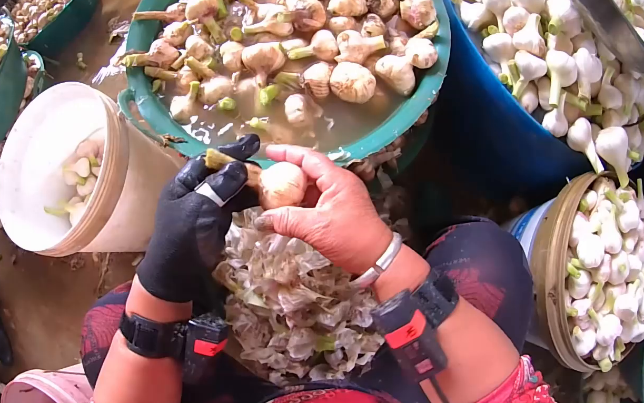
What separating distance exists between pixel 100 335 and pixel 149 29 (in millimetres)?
506

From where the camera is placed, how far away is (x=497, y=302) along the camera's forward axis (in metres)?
0.27

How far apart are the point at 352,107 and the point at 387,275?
270 millimetres

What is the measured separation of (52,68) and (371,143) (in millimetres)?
1196

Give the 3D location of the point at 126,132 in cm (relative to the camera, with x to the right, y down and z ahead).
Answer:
(-30.8, -11.2, 43.9)

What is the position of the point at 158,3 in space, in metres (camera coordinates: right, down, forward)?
(-0.285, -0.374, 0.460)

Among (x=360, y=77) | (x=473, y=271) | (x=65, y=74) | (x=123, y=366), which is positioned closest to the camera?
(x=123, y=366)

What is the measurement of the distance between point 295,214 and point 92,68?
1.04 meters

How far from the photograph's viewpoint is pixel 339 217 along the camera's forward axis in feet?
0.81

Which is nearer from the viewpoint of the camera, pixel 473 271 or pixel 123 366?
pixel 123 366

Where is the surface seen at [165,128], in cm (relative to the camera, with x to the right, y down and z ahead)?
(-21.9, -10.6, 41.3)

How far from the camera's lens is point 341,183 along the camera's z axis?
0.26 meters

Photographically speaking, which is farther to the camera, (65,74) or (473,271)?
(65,74)

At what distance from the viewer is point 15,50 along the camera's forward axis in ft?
1.68

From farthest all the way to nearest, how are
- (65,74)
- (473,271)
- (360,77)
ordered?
1. (65,74)
2. (360,77)
3. (473,271)

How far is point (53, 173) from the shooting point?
53.9 centimetres

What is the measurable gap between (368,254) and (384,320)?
5.8cm

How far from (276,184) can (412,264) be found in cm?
13.1

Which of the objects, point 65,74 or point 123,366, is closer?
point 123,366

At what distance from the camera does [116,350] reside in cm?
22.8

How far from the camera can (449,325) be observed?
0.757 feet

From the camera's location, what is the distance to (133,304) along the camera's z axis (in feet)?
0.78

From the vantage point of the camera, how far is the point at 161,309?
0.24 m
